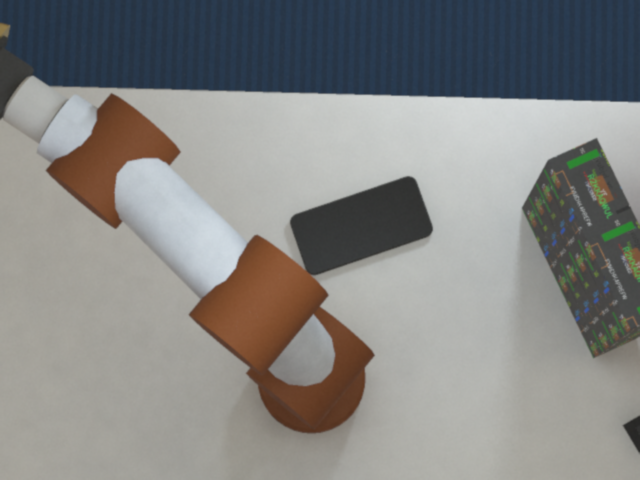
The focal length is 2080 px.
- Please report the distance between the lens and the phone @ x=361, y=225. Tell me briefly.
- The depth is 2.46m.
- Estimate the distance between the camera and the box @ x=589, y=244. Tell me briefly.
- Somewhere near 2.16m.
- Depth to the spot at pixel x=14, y=373, please. Tell me briefly.
- Its depth is about 2.44m.
- Work out how far the spot at pixel x=319, y=468 is from the camera's viewpoint. Tell me briefly.
- Somewhere near 2.42m.
- If I'm looking through this camera, how far away is the spot at pixel x=86, y=111? Tell me briefly.
- Approximately 2.12m.
- How do the spot at pixel x=270, y=405 and the spot at pixel x=248, y=358 compare, which is closer to the camera? Tell me briefly.
- It looks like the spot at pixel x=248, y=358 is nearer.
- how far away is the spot at pixel x=151, y=154 from the camera in this shot
Tell me briefly.
- The camera is 2.11m from the spot at pixel x=151, y=154.
- How distant is the spot at pixel x=270, y=405 from the phone @ x=361, y=225? Tell me briefly.
- approx 0.24m
